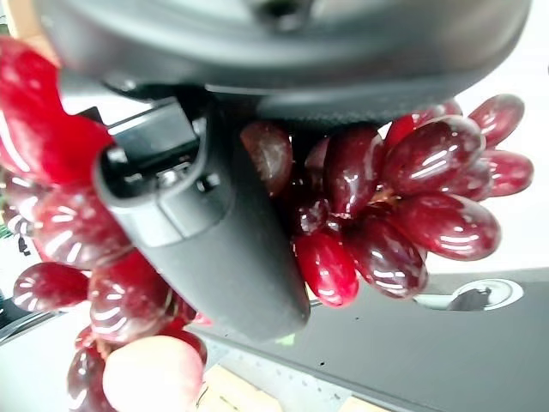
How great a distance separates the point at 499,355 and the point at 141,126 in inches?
22.10

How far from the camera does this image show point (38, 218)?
70mm

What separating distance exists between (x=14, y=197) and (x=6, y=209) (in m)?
0.011

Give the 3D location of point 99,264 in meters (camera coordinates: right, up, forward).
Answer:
(-0.051, -0.015, 0.076)

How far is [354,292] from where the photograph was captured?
100mm

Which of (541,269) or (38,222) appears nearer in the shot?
(38,222)

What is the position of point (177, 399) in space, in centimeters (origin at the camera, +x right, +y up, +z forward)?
(-2.9, -5.6, 7.7)

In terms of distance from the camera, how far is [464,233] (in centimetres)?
8.6

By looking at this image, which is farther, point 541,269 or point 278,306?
point 541,269

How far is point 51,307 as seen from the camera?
0.304 ft

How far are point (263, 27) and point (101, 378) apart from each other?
108 mm

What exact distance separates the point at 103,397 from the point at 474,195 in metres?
0.148

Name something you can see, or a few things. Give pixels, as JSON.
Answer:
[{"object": "grapes", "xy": [404, 206]}]

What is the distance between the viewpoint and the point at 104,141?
0.070 metres

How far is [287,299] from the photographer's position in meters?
0.085

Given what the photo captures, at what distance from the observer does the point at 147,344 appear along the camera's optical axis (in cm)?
7.8

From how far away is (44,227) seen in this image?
68 millimetres

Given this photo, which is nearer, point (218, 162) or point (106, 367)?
point (218, 162)
